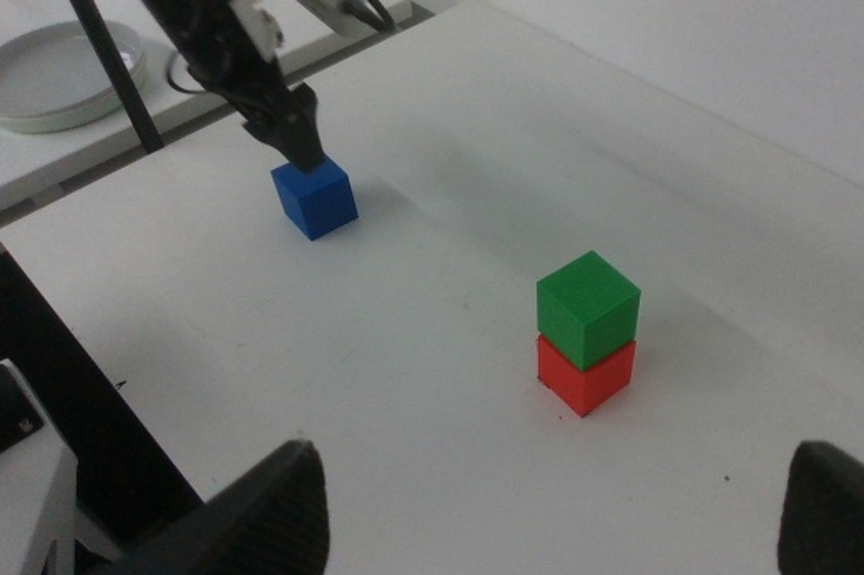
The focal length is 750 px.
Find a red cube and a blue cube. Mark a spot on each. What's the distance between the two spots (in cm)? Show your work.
Red cube: pixel (589, 388), depth: about 52.5 cm
Blue cube: pixel (316, 193), depth: about 65.1 cm
Offset across the image: about 27.1 cm
Depth offset = 65.1 - 52.5 = 12.6 cm
Straight-line distance = sqrt(offset across the image^2 + depth offset^2) = sqrt(27.1^2 + 12.6^2) = 29.9 cm
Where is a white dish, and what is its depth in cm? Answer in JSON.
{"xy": [50, 93], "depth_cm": 81.6}
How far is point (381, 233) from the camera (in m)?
0.680
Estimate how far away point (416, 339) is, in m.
0.600
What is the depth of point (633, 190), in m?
0.709
